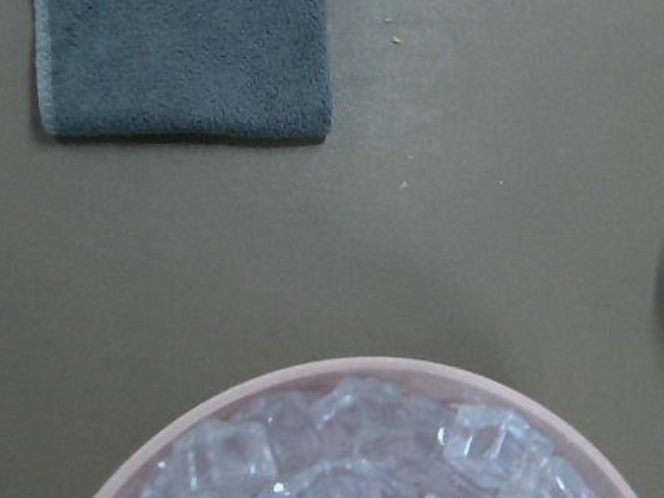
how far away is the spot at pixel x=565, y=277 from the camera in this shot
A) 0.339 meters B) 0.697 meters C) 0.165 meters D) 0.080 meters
A) 0.339 meters
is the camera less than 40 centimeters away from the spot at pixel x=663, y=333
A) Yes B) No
A) Yes
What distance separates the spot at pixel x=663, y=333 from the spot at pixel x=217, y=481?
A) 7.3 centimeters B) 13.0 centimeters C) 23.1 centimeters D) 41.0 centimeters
C) 23.1 centimeters
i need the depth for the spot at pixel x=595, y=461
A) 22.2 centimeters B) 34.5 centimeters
A) 22.2 centimeters
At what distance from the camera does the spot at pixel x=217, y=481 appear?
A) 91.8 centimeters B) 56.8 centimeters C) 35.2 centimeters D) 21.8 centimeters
D) 21.8 centimeters
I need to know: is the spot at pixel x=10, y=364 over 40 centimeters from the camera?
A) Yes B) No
B) No
